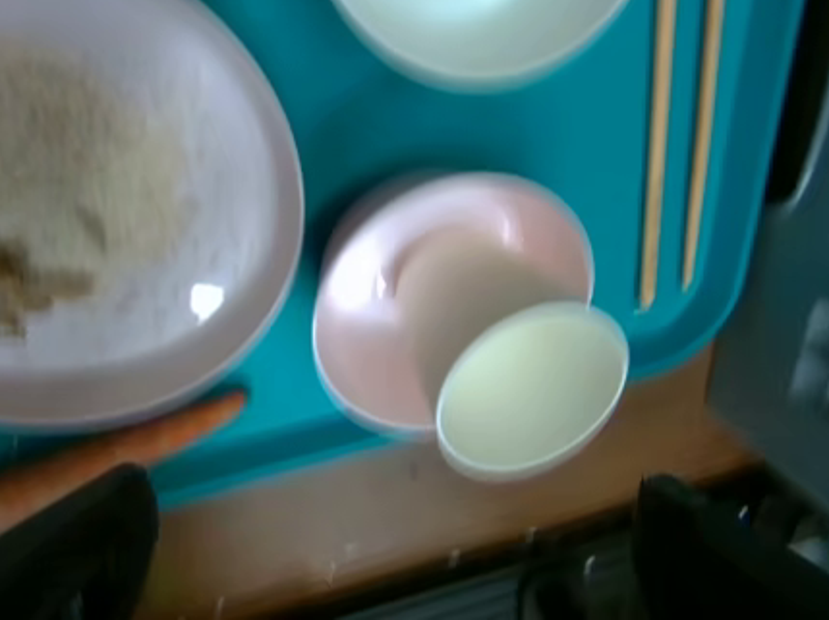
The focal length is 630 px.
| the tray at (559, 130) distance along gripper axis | 8 in. |
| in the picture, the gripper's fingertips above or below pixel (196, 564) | Above. |
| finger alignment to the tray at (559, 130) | Right 3 in; up 0 in. |
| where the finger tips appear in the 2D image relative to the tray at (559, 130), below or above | Below. |
